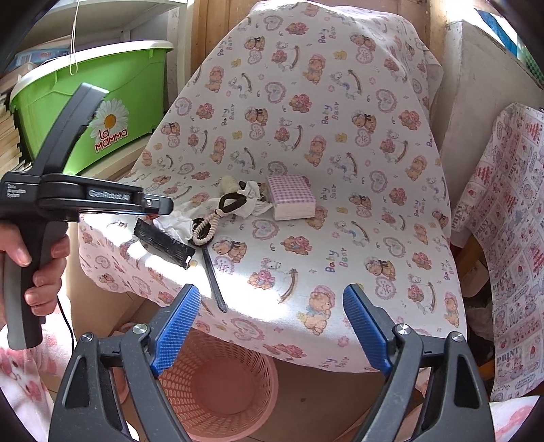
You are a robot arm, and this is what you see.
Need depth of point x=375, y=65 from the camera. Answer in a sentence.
The z-distance from the camera to point x=375, y=65 is 198 millimetres.
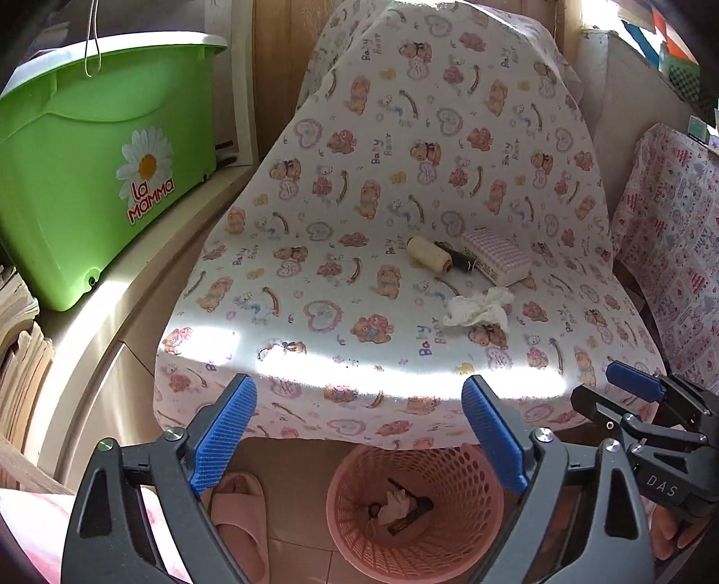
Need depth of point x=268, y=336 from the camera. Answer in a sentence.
The z-distance from the camera to point x=268, y=336 is 211 millimetres.
